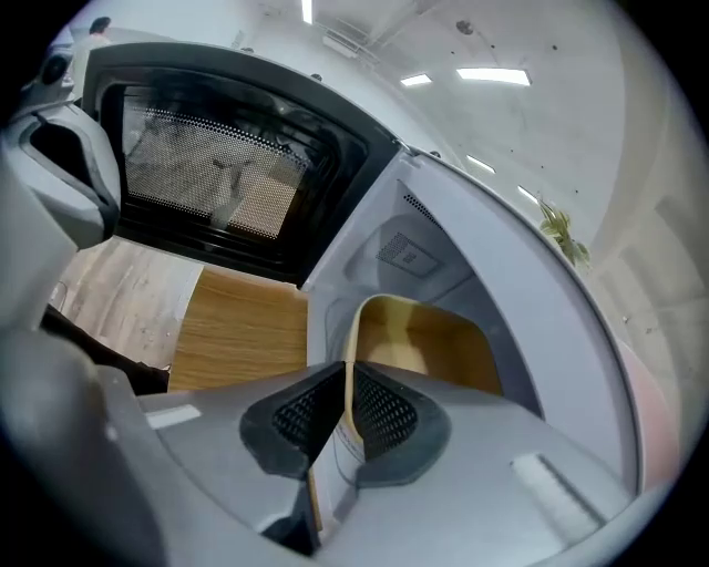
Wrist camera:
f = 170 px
(1) In this photo, does the tan container at pixel (427, 333) lie less than 40 centimetres from the point the shot was taken from?
Solution: yes
